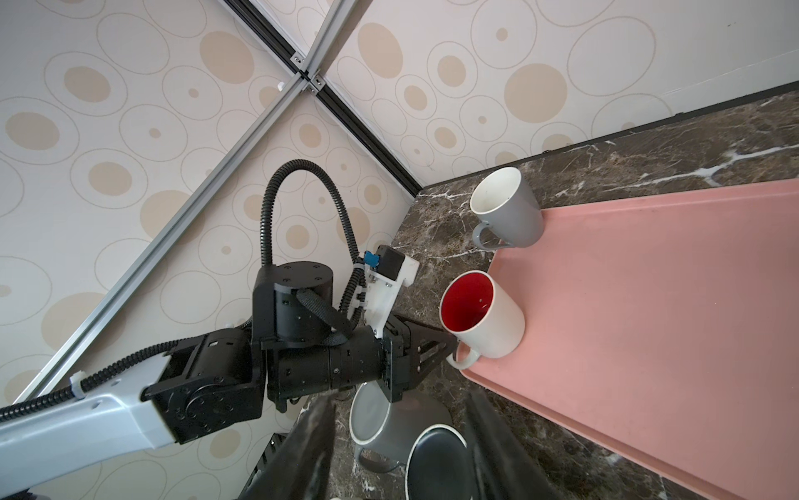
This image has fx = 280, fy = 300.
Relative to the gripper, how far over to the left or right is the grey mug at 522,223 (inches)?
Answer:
Roughly 7 inches right for the grey mug at 522,223.
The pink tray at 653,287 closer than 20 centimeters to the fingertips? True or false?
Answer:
false
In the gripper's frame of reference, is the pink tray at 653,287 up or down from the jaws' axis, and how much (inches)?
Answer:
For the arm to point straight at the pink tray at 653,287, its up/down shift in the tool frame is 3 inches down.
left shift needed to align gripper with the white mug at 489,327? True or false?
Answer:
false
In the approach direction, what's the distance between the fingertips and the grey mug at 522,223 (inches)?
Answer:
Still 12 inches.
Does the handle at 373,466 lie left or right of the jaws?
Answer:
Left!
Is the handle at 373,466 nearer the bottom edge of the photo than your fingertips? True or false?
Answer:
True.
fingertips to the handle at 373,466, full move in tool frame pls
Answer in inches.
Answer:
The TCP reaches the handle at 373,466 after a tool-frame translation of 1 inch left, 14 inches down and 7 inches forward.
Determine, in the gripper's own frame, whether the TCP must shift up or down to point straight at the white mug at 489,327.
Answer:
In the gripper frame, pointing straight at the white mug at 489,327 requires the gripper to move down.
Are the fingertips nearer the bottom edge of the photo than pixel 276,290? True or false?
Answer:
True.
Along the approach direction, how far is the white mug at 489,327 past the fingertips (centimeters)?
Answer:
That'd be 19 centimeters.
